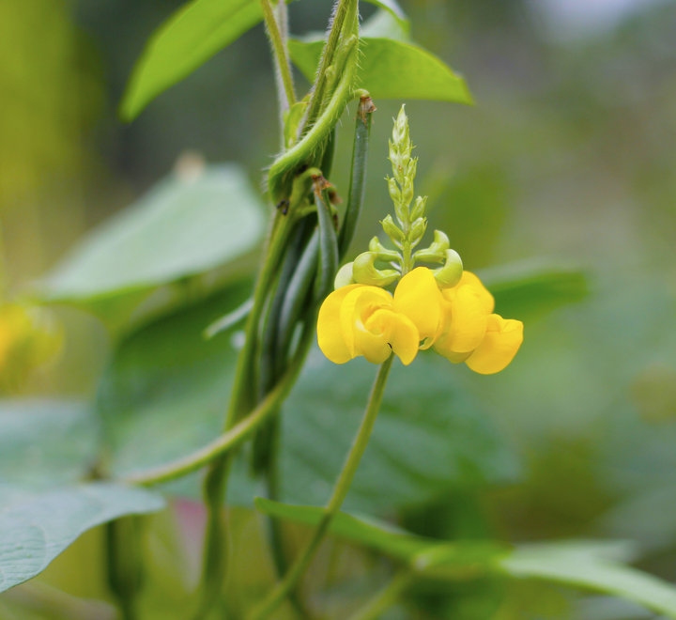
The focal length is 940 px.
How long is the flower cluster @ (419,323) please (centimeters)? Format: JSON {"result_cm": 4.0}
